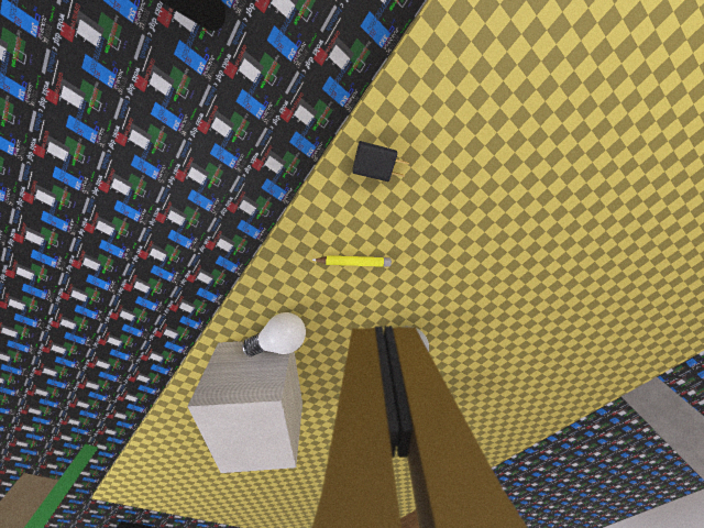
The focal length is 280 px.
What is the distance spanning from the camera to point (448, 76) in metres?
0.255

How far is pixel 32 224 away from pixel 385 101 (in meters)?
1.453

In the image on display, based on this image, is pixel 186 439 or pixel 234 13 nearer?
pixel 186 439

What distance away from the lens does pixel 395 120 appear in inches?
10.64

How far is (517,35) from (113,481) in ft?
3.169

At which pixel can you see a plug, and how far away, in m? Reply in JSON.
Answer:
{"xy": [375, 162], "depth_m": 0.271}

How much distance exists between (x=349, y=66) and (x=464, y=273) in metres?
0.806

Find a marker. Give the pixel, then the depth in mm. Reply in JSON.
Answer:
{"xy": [354, 261], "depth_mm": 334}

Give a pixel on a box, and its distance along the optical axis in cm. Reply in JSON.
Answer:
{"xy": [249, 409], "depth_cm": 32.2}

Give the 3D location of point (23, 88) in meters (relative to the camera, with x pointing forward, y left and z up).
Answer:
(0.832, 0.988, 0.528)

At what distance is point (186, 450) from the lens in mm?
530

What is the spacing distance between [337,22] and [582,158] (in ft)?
2.702

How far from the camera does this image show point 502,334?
0.426m

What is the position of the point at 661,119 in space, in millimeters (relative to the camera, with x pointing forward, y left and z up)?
(285, -319, 149)

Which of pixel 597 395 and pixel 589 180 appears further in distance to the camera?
pixel 597 395

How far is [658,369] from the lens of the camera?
0.493 m

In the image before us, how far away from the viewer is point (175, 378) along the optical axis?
0.431 metres

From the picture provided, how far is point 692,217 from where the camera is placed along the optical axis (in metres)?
0.344

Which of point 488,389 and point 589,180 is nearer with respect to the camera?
point 589,180

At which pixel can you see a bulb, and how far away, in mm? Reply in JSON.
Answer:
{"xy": [277, 336], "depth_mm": 337}

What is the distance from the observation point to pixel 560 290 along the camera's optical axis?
1.279 ft
